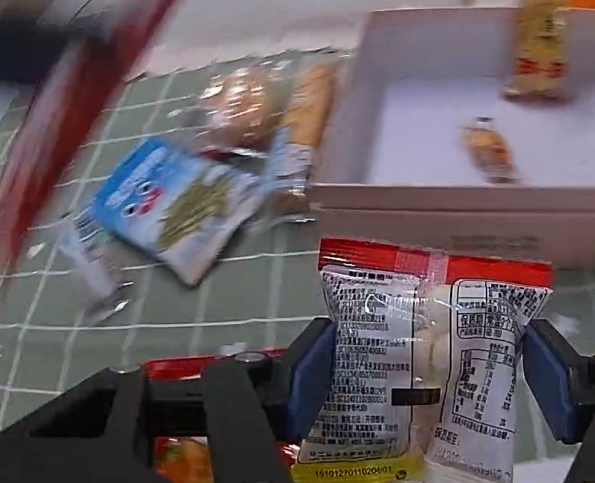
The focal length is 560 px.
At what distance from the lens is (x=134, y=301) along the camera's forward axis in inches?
14.77

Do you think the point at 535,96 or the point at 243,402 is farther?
the point at 535,96

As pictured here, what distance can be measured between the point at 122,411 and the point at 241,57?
0.508 m

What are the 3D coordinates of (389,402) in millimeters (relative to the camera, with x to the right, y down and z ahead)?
(19, 35, 120)

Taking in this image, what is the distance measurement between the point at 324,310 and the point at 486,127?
0.559 feet

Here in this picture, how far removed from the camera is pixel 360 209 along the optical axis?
0.307 metres

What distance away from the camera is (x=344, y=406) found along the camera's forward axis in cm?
11.9

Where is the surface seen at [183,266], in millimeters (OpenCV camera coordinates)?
(-75, 17, 369)

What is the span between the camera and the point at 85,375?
0.346 metres

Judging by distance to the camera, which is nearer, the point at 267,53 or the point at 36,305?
the point at 36,305

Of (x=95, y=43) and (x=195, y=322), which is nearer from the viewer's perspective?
(x=95, y=43)

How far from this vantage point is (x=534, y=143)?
374 millimetres

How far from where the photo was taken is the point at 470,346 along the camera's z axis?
4.58 inches

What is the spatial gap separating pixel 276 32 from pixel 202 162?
0.638ft

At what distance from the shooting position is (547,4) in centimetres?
35.6

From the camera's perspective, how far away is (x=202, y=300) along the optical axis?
1.187 feet

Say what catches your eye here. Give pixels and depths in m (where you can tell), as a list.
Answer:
- round bun [240, 102]: 0.423 m
- clear snack packet [423, 362]
- blue packet [171, 209]: 0.399 m
- open white box [492, 201]: 0.279 m

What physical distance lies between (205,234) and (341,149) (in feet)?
0.350
